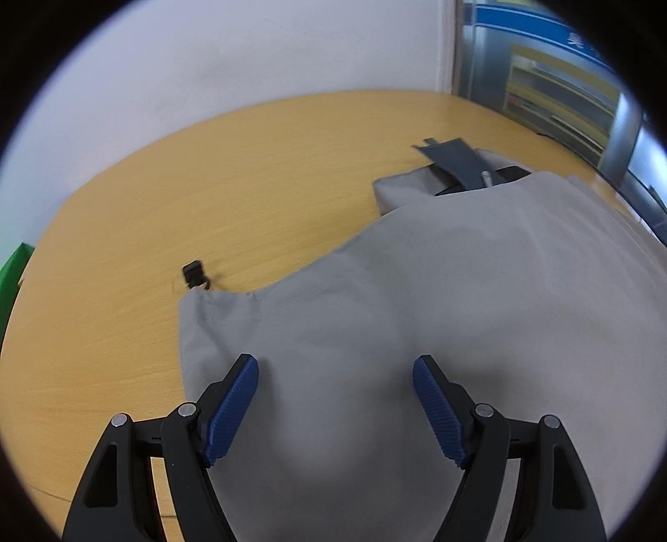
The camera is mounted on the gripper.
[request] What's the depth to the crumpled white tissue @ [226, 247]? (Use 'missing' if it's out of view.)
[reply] missing
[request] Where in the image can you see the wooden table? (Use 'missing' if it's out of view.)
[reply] [229, 175]
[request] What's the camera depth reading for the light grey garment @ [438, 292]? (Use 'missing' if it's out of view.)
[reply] 141 mm
